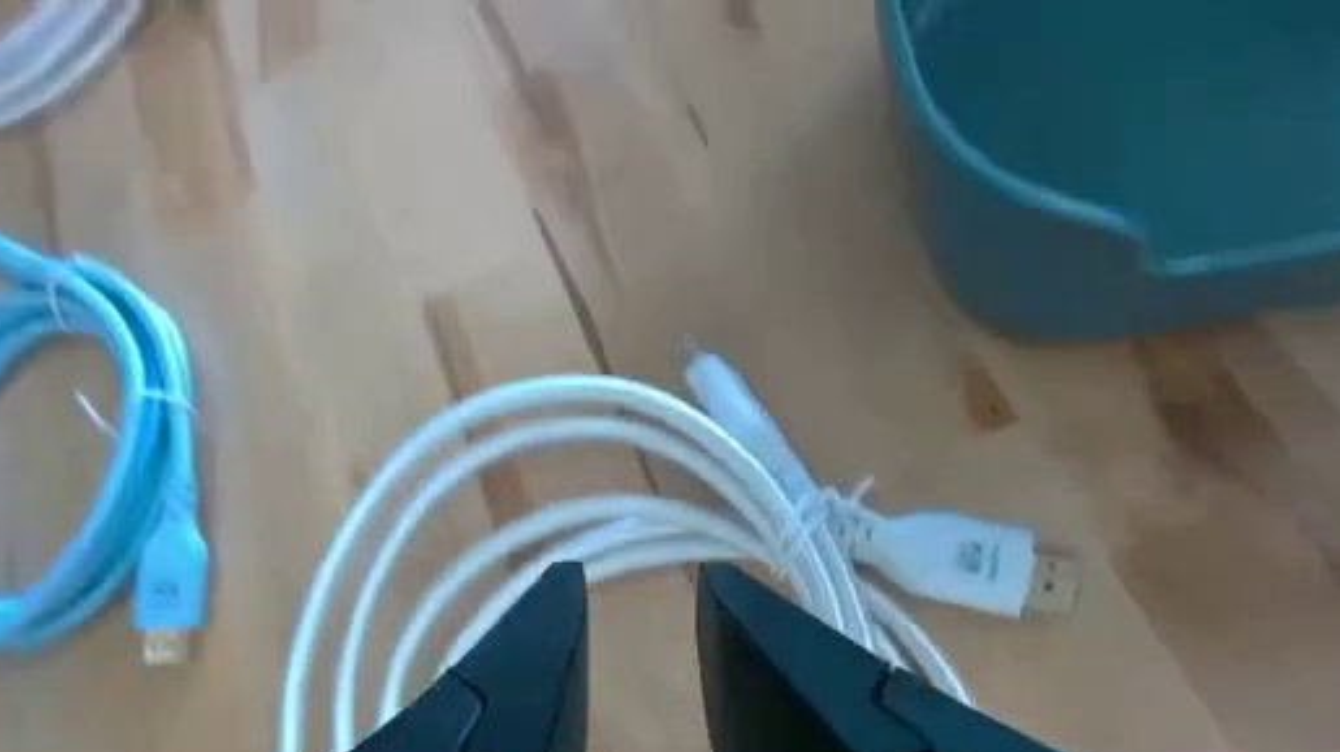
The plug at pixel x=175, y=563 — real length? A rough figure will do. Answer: 2 in
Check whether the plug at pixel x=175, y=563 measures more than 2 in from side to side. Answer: no
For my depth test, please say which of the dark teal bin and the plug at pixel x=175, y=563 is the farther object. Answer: the plug
